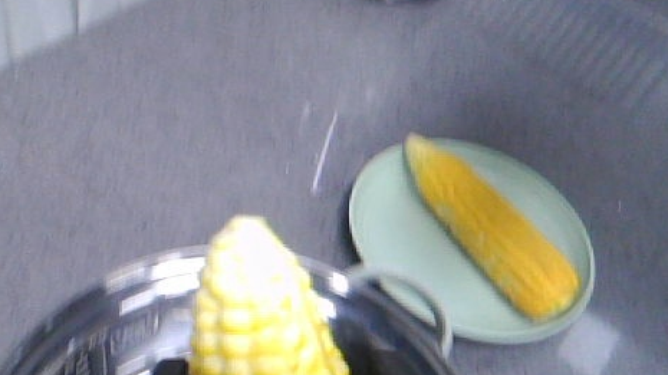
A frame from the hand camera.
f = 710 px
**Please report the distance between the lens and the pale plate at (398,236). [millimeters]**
572 mm

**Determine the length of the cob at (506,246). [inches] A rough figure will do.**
7 in

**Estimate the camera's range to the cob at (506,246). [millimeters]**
535 mm

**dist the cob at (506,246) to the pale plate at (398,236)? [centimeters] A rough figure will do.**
8 cm

